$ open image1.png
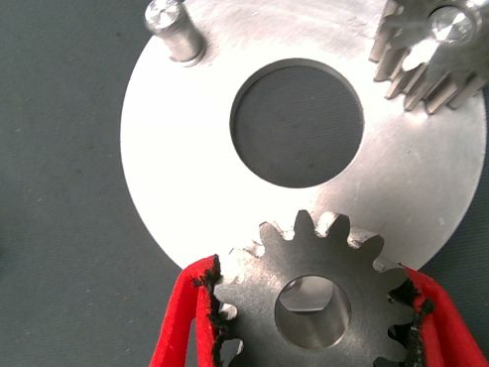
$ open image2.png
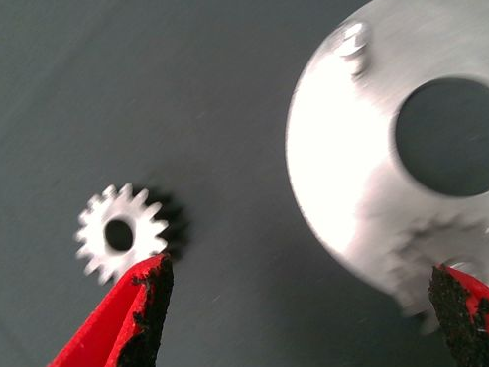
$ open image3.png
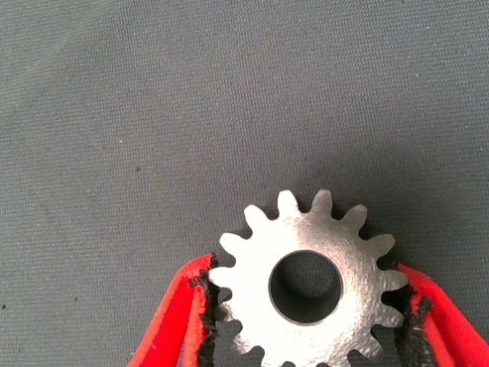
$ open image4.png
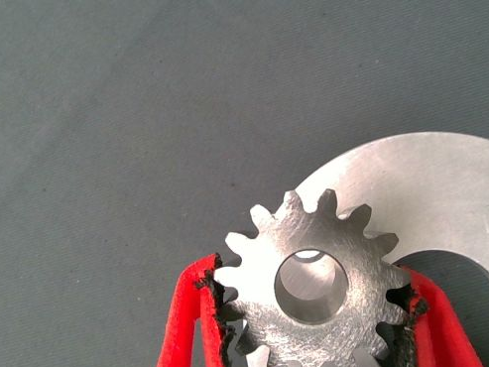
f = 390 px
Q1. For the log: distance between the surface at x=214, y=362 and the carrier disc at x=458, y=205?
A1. The 3D distance between the surface at x=214, y=362 and the carrier disc at x=458, y=205 comes to 10.1 centimeters.

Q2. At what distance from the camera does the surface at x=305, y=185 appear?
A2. The depth at the surface at x=305, y=185 is 13.6 centimeters.

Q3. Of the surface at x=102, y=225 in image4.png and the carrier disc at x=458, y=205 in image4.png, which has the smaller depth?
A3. Between the carrier disc at x=458, y=205 in image4.png and the surface at x=102, y=225 in image4.png, the nearer to the camera turns out to be the carrier disc at x=458, y=205 in image4.png.

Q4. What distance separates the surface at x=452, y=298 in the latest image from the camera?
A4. The depth at the surface at x=452, y=298 in the latest image is 13.2 centimeters.

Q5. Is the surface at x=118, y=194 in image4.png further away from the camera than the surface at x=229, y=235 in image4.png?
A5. Yep.

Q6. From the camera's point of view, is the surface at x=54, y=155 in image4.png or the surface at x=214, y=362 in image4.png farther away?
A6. Between the surface at x=214, y=362 in image4.png and the surface at x=54, y=155 in image4.png, the object deeper in the scene is the surface at x=54, y=155 in image4.png.

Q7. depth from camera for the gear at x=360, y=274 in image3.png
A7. Relative to the camera, the gear at x=360, y=274 in image3.png sits at a depth of 8.1 centimeters.

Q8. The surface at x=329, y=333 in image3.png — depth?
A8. The camera sees the surface at x=329, y=333 in image3.png at a depth of 7.8 centimeters.

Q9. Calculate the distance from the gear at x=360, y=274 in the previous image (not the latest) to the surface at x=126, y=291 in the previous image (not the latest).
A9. From the gear at x=360, y=274 in the previous image (not the latest) to the surface at x=126, y=291 in the previous image (not the latest) it is 6.7 centimeters.

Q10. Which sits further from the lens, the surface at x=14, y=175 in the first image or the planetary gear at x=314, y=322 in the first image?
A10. Of the planetary gear at x=314, y=322 in the first image and the surface at x=14, y=175 in the first image, the more distant from the viewpoint is the surface at x=14, y=175 in the first image.

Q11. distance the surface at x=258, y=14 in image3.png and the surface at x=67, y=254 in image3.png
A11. A string stretched from the surface at x=258, y=14 in image3.png to the surface at x=67, y=254 in image3.png would measure 9.0 centimeters.

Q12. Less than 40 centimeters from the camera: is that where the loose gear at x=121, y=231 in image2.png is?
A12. Yep.

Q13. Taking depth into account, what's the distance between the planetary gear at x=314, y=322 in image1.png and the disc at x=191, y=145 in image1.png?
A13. The Euclidean distance from the planetary gear at x=314, y=322 in image1.png to the disc at x=191, y=145 in image1.png measures 8.1 centimeters.

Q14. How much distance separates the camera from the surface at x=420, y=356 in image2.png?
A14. The surface at x=420, y=356 in image2.png lies at roughly 14.9 centimeters from the camera.

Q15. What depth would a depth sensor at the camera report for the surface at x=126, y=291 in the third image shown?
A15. From the look of it, the surface at x=126, y=291 in the third image shown is 11.1 centimeters from the camera.

